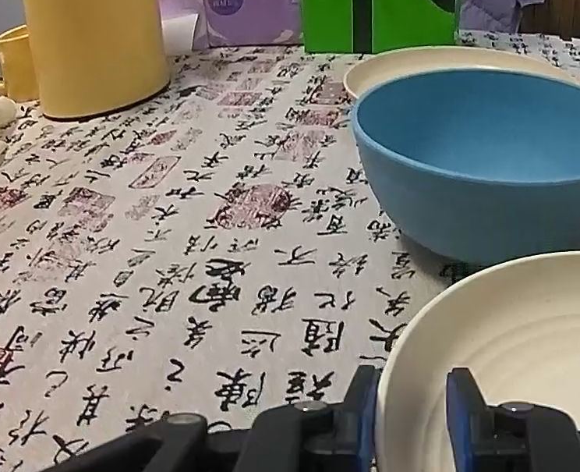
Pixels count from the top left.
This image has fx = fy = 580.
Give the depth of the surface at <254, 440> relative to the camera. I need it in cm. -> approx. 8.7 cm
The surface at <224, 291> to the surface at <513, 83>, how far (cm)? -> approx. 20.7 cm
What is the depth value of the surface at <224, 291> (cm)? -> approx. 29.2 cm
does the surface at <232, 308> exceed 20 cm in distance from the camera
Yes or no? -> yes
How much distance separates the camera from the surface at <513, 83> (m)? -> approx. 0.324 m
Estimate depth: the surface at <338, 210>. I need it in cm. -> approx. 34.5 cm
